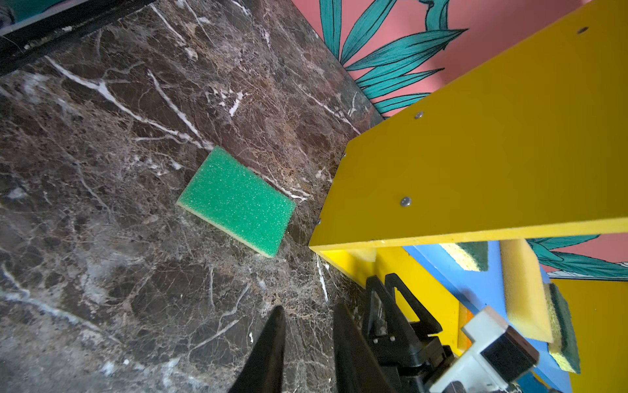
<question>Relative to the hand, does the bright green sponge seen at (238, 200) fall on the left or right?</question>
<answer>Left.</answer>
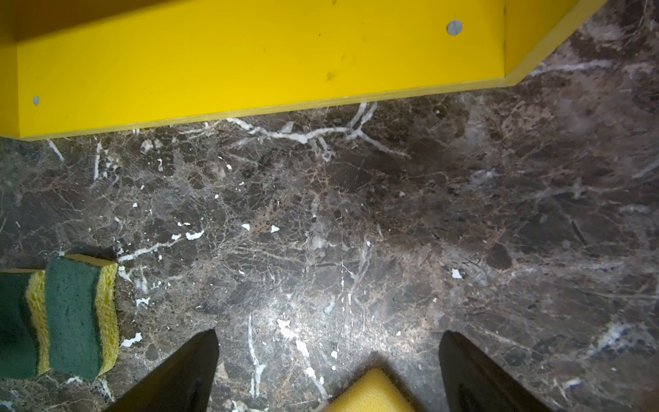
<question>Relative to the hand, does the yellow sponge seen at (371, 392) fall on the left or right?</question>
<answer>Right.</answer>
